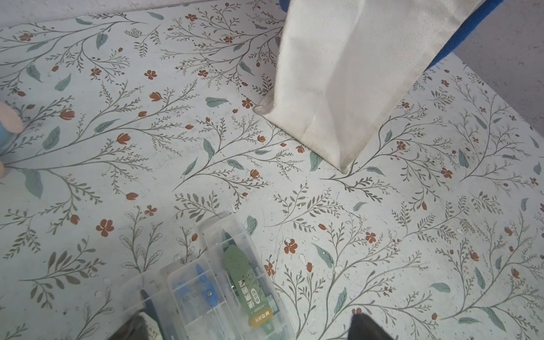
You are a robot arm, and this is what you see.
Q: How far from the camera would you say the spot at <526, 200> is?
(A) 701 mm
(B) 215 mm
(C) 388 mm
A: (C) 388 mm
Q: what's the gap in depth from the spot at <289, 98> to the spot at <259, 68>
(A) 127 mm
(B) 89 mm
A: (B) 89 mm
Q: Find the distance between the spot at <100, 6> and the camera.
(A) 403 mm
(B) 730 mm
A: (A) 403 mm
Q: How much distance separates the camera from the spot at <142, 112>?
(A) 465 mm
(B) 312 mm
(C) 693 mm
(D) 210 mm
A: (B) 312 mm
Q: Of the spot at <195, 80> and the spot at <475, 330>, which has the smaller depth?
(A) the spot at <475, 330>
(B) the spot at <195, 80>
A: (A) the spot at <475, 330>
Q: The spot at <195, 80> is how far from the spot at <142, 112>?
(A) 40 mm
(B) 409 mm
(C) 189 mm
(D) 87 mm
A: (D) 87 mm
